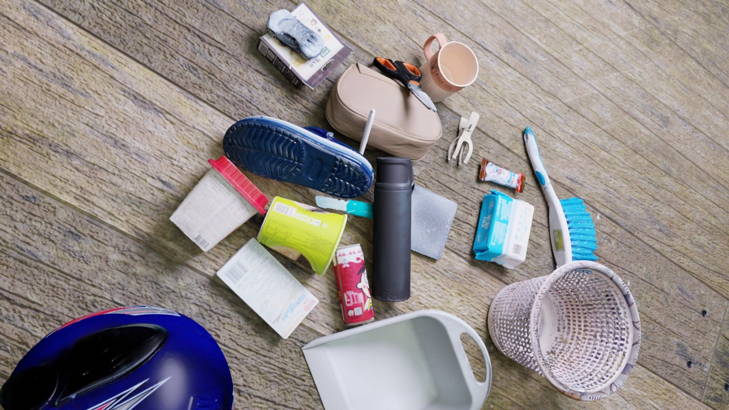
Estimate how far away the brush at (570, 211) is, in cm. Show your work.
Edges: (528, 127), (563, 265)
Real size parallel to the image plane ≈ 29.2 cm
Size in the image = sqrt((563 - 528)^2 + (265 - 127)^2) = 142 px
Focal length ≈ 520 px
Distance = focal length * real size / size in the image = 520 * 29.2 / 142 = 106.9 cm
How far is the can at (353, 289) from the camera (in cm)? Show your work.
Edges: (346, 245), (360, 325)
Real size parallel to the image plane ≈ 13.9 cm
Size in the image = sqrt((360 - 346)^2 + (325 - 245)^2) = 81 px
Distance = focal length * real size / size in the image = 520 * 13.9 / 81 = 89.2 cm
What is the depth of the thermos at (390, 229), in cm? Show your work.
Edges: (394, 157), (390, 301)
Real size parallel to the image plane ≈ 25.0 cm
Size in the image = sqrt((394 - 390)^2 + (301 - 157)^2) = 144 px
Distance = focal length * real size / size in the image = 520 * 25.0 / 144 = 90.3 cm
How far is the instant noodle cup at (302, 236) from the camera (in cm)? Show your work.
Edges: (264, 218), (337, 247)
Real size parallel to the image plane ≈ 12.9 cm
Size in the image = sqrt((337 - 264)^2 + (247 - 218)^2) = 79 px
Distance = focal length * real size / size in the image = 520 * 12.9 / 79 = 84.9 cm
